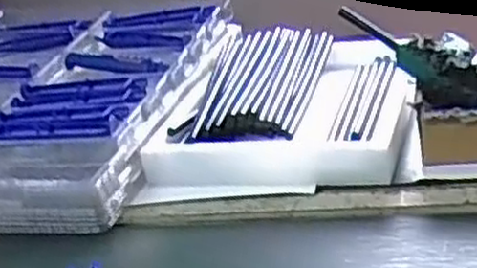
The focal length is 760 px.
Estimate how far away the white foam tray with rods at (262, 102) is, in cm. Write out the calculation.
Endpoints: (142, 149), (400, 156)
Real size: about 33.7 cm
Size in the image = sqrt((400 - 142)^2 + (156 - 149)^2) = 258 px
Distance from the camera = focal length * real size / size in the image = 760 * 33.7 / 258 = 99.3 cm
